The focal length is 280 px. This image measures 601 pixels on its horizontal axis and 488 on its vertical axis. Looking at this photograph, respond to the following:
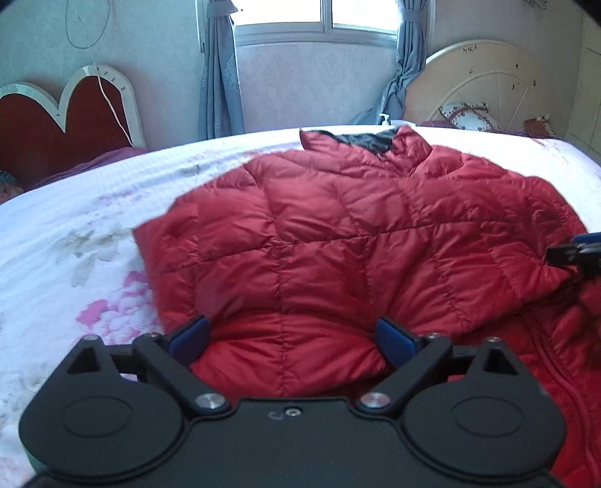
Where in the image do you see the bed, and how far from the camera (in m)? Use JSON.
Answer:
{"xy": [75, 233], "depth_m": 0.251}

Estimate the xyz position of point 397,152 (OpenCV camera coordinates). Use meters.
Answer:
(0.140, -0.132, 0.331)

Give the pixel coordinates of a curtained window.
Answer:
(316,22)

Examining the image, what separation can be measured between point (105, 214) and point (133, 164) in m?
0.143

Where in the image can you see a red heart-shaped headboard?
[65,112]

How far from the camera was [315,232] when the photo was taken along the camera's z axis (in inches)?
7.29

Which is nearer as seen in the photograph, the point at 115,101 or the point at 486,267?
the point at 486,267

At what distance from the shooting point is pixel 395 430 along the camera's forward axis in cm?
5.0

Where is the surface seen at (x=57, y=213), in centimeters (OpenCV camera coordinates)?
(-32.5, -5.5, 28.5)

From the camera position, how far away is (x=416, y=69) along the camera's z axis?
3.288ft

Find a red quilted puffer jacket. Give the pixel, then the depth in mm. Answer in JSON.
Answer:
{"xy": [357, 239], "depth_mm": 181}

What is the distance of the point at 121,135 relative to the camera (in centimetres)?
97.0

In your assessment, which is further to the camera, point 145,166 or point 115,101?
point 115,101

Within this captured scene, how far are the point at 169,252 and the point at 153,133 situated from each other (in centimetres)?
116.8

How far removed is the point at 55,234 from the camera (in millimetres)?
251

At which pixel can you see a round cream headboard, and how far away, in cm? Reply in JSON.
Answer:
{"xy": [489, 82], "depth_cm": 105.3}

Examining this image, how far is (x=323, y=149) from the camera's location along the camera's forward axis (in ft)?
1.020

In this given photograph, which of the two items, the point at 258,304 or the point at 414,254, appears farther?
the point at 414,254

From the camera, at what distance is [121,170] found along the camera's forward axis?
0.364 meters

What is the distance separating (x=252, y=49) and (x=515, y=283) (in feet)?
4.041

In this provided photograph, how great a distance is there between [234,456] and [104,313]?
188mm

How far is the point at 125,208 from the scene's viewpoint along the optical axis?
0.284 metres
